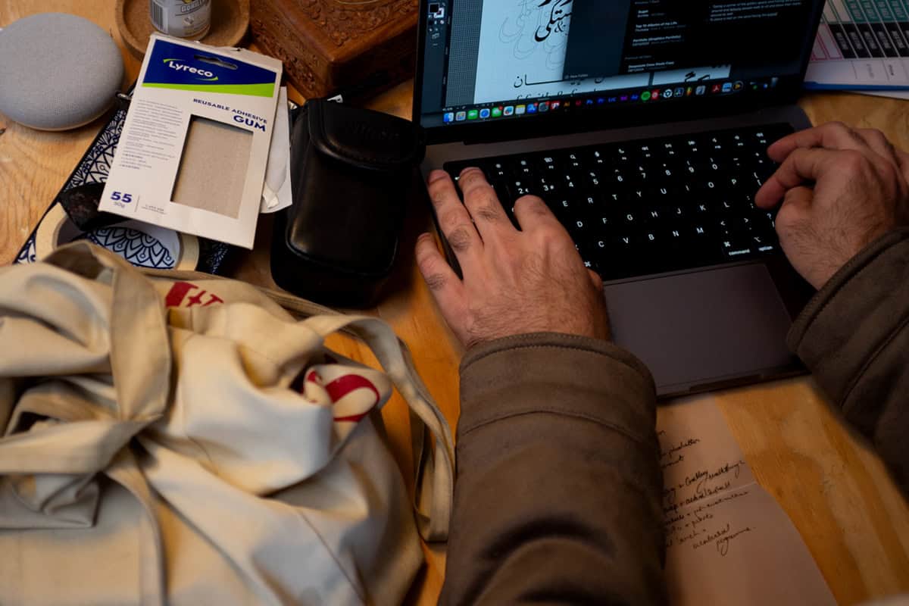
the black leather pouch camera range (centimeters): 84.7
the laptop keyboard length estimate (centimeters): 26.0
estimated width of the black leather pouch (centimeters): 8.0
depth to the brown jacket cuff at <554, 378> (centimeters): 79.3
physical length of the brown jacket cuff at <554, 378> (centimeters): 12.7
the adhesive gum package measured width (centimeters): 10.7
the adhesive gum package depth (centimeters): 88.9
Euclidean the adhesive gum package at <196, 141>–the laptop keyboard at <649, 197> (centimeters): 34.8
